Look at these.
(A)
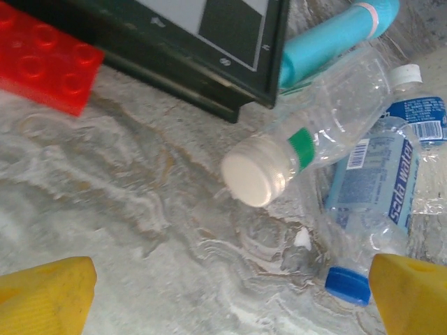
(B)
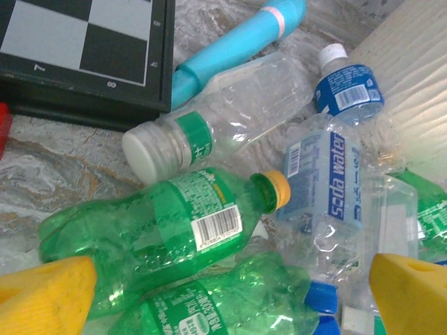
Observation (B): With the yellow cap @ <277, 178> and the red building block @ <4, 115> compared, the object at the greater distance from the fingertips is the red building block.
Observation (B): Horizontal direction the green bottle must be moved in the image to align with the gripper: right.
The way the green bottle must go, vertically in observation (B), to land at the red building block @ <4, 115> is up.
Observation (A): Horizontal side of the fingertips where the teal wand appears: right
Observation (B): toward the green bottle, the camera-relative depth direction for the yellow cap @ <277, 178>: closer
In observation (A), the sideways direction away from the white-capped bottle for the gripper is left.
